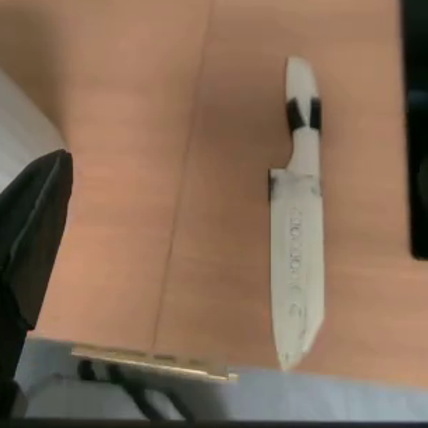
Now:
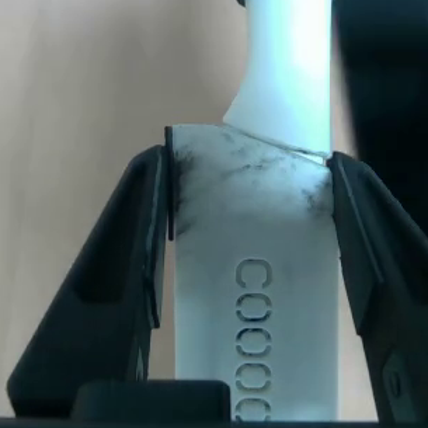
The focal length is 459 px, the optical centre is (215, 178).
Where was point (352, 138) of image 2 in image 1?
[407, 68]
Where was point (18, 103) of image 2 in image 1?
[190, 36]
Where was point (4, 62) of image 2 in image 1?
[182, 12]
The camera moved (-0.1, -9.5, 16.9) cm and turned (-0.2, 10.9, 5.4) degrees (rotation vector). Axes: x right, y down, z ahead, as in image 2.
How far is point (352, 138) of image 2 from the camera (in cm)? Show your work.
In image 1: (407, 68)
Lens distortion: small
Corrected for the turn = (407, 68) rotated by (0.2, -10.9, -5.4) degrees = (301, 60)
Disparity in y = 60 - 138 = -78 px
Pixels from centre = 60 - 178 = -118 px
Depth = (focal length × move down - pixels from centre × move ahead) / disparity = (459 × (-9.5) - (-118) × 16.9) / (-78) = (-4360.5 - (-1994.2)) / (-78) = -2366.3 / (-78) = 30.3 cm
